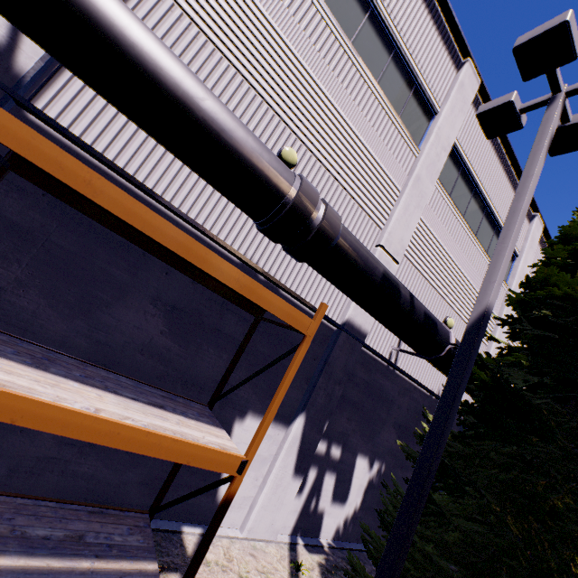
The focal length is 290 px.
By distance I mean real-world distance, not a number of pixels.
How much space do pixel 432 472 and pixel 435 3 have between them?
1224 centimetres

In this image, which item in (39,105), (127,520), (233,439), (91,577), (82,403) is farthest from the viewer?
(233,439)

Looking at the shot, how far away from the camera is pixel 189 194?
208 inches

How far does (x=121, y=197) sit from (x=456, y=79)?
11141mm

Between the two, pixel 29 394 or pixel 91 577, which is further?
pixel 91 577

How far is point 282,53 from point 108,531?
9.19 meters

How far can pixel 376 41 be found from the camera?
7645mm

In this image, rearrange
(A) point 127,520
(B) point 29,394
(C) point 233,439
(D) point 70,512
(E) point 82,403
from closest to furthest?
(B) point 29,394, (E) point 82,403, (D) point 70,512, (A) point 127,520, (C) point 233,439

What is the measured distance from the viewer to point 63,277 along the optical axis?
14.4 feet

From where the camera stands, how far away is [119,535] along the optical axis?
14.6 ft

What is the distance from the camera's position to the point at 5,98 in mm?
3783

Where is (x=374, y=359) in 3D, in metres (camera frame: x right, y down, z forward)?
(2.46, 2.04, 8.33)

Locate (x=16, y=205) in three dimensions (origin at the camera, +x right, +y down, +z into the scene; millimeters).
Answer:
(-3817, -1171, 4051)

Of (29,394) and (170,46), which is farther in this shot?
(170,46)

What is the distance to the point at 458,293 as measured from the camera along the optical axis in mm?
10539

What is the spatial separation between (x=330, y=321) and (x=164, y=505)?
4749mm

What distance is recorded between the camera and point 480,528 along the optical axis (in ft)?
15.1

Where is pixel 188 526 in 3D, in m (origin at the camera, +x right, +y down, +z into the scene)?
(-1.97, 4.64, 5.65)

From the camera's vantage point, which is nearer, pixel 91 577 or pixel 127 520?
pixel 91 577

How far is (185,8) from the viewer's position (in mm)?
5020

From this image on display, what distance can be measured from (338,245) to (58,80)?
489cm

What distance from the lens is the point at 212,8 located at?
5262mm

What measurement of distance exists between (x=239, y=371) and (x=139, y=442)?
111 inches
